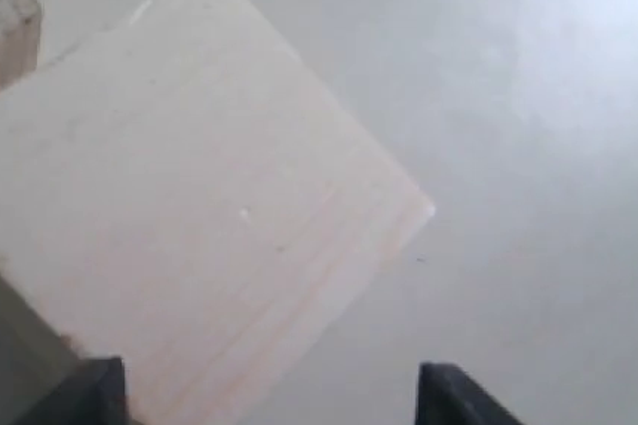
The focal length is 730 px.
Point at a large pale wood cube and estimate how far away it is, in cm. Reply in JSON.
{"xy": [171, 204], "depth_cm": 14.3}
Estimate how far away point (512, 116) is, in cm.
27.9
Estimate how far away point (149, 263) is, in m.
0.138
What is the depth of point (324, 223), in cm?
15.3
